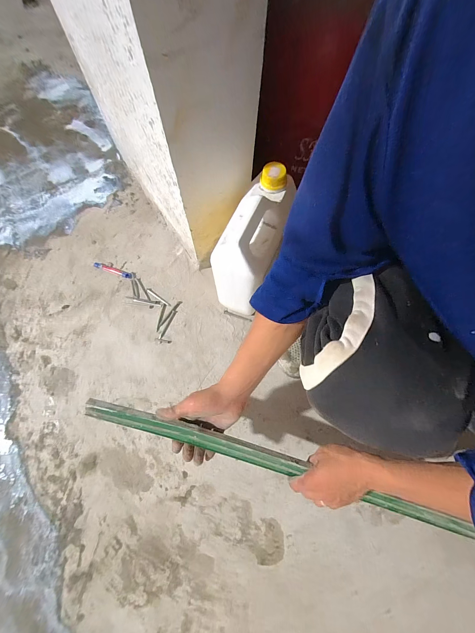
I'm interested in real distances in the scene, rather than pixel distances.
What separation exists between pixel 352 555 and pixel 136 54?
0.828 m

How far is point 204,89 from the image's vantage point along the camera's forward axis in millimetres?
311

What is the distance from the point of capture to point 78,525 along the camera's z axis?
479 millimetres

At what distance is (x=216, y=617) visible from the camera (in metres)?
0.439

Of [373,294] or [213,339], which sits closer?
[373,294]

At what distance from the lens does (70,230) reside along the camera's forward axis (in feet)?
2.294

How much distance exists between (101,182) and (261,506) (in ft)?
3.122

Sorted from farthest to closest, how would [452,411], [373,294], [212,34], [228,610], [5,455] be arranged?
[5,455] > [228,610] > [212,34] > [373,294] > [452,411]

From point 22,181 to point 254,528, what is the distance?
3.644ft

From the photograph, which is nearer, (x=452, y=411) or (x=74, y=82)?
(x=452, y=411)

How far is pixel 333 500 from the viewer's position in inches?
14.56

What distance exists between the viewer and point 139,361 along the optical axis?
0.581 m

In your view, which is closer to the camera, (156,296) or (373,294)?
(373,294)

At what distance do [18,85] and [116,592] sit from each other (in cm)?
151.7

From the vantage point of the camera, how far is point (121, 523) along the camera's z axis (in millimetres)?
480

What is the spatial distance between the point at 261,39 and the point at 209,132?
0.114 m

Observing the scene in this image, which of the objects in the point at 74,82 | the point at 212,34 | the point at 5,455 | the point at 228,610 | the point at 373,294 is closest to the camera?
the point at 373,294

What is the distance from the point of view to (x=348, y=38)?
0.394 metres

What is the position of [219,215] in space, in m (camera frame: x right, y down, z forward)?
(-0.038, -0.212, 0.523)

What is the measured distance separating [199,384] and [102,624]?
0.431 metres

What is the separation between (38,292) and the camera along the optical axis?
63.8 cm

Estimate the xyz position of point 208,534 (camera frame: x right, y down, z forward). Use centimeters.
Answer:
(-5.6, 41.7, 47.5)

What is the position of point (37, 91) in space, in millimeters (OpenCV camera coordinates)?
(-719, -808, 895)
